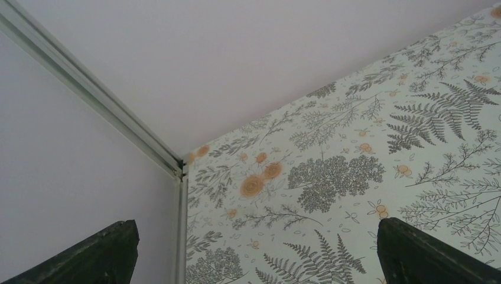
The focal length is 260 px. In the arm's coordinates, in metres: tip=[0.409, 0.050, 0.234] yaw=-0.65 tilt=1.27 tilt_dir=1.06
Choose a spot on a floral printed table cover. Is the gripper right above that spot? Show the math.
Floral printed table cover: pixel (378, 150)
Going straight down, the gripper lands: below the picture
Offset right in the picture ≈ 0.083 m
Offset up in the picture ≈ 0.197 m
Picture right, in the arm's axes = (cos(yaw), sin(yaw)) = (cos(-0.65), sin(-0.65)) = (0.796, -0.605)
Picture up, in the arm's axes = (-sin(yaw), cos(yaw)) = (0.605, 0.796)
Move = offset right × picture right + offset up × picture up = 0.083 × (0.796, -0.605) + 0.197 × (0.605, 0.796) = (0.185, 0.107) m
Target = tip + move = (0.409, 0.050) + (0.185, 0.107) = (0.594, 0.157) m
Distance to move = √(0.185² + 0.107²) = 0.214 m
Lined up (within 0.02 m)? 0.214 ≥ 0.02, so no
